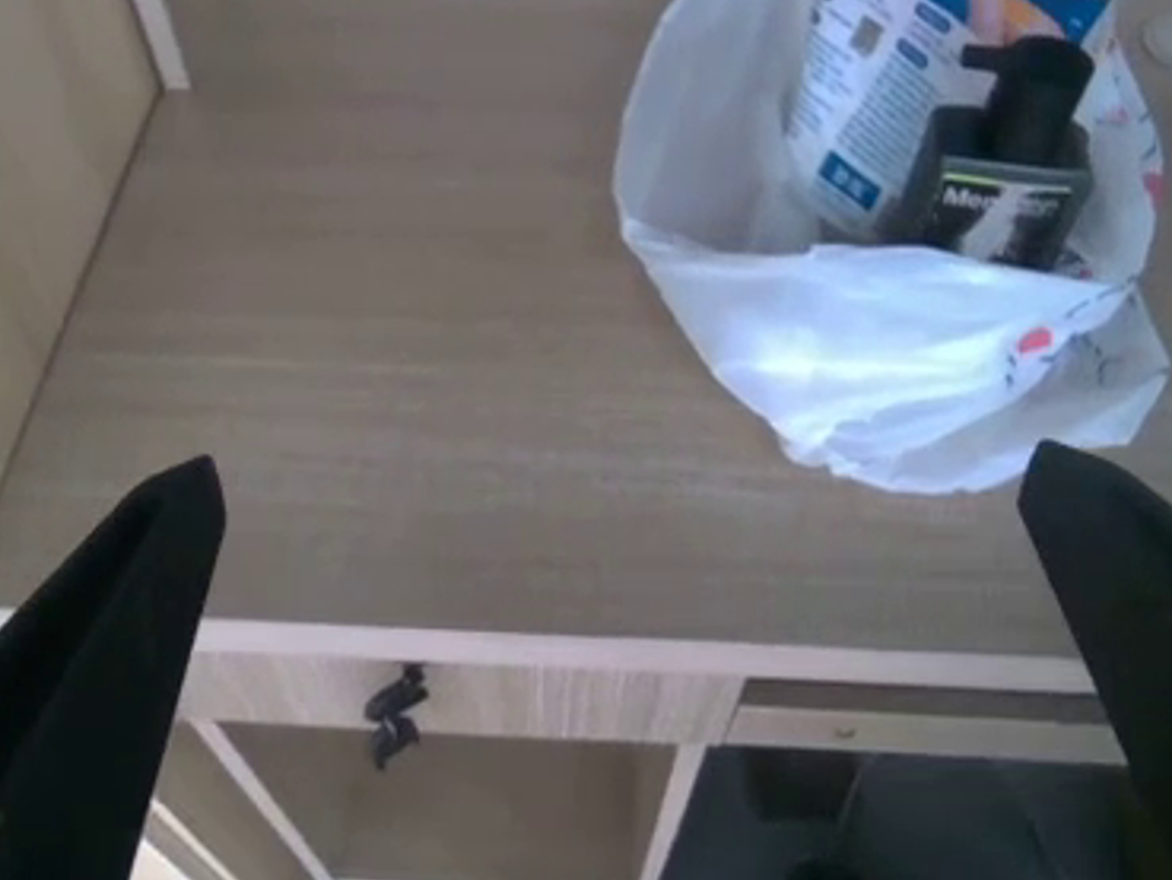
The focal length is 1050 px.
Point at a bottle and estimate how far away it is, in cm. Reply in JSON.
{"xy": [998, 189], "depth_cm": 40.7}
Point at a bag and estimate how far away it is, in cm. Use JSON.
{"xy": [919, 357], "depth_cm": 38.9}
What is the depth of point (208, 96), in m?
0.579
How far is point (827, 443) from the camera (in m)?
0.413
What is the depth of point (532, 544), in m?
0.424
